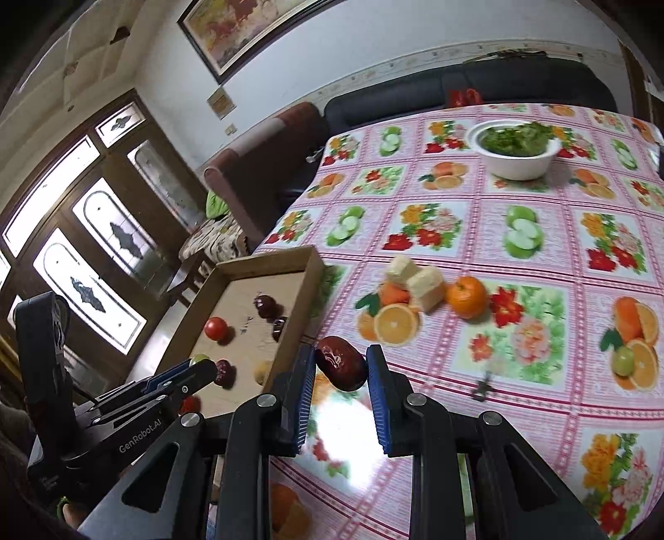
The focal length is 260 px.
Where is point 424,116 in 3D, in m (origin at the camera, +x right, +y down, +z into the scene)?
(0.179, -0.351, 0.426)

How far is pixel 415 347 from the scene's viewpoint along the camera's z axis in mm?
210

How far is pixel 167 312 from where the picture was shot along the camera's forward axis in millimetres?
2622

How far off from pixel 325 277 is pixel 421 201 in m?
0.172

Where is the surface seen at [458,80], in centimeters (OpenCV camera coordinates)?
(62.6, -107.1, 89.9)

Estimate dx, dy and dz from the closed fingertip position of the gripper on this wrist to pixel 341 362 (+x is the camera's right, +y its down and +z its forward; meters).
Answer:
(0.000, -0.002, -0.017)

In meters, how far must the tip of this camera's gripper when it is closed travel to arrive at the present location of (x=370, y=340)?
0.110

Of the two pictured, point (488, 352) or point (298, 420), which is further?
point (488, 352)

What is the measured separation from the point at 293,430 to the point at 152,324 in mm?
3326

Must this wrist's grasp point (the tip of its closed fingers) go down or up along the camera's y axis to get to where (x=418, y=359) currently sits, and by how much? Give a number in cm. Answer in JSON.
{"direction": "down", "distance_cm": 2.5}

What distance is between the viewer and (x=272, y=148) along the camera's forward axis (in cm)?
134.7

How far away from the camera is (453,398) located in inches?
6.52

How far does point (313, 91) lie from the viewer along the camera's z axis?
1.509 meters

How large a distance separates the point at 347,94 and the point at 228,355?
1.755m

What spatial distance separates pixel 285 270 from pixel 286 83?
196.4 cm

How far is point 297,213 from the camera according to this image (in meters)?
0.482

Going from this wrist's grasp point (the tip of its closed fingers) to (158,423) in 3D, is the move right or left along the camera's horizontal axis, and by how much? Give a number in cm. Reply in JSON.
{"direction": "left", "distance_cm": 9.8}

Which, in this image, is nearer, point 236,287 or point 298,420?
point 298,420

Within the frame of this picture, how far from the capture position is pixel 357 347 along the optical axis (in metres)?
0.237

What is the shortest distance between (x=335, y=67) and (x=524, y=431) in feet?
6.564

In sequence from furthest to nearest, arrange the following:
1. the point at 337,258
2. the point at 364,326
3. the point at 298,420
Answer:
the point at 337,258 > the point at 364,326 > the point at 298,420

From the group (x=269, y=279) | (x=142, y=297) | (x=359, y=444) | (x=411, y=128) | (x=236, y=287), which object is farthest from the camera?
(x=142, y=297)

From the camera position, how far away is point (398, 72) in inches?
46.19

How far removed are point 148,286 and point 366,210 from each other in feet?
10.106

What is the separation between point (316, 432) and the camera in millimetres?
193

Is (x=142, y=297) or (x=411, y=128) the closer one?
(x=411, y=128)

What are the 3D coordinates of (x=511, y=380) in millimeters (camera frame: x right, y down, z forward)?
(129, 71, 150)
